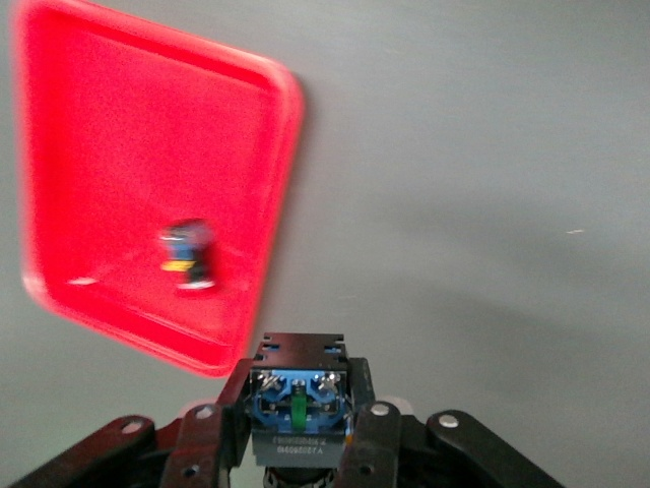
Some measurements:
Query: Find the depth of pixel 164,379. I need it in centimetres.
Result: Its depth is about 49.2 centimetres.
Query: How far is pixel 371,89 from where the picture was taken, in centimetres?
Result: 32.0 centimetres from the camera.
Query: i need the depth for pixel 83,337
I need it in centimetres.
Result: Estimated at 50.1 centimetres.
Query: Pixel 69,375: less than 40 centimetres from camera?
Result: no
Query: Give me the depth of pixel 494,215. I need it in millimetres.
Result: Roughly 331 millimetres from the viewpoint.
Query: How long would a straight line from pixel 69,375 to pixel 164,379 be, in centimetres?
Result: Just about 15.4 centimetres.
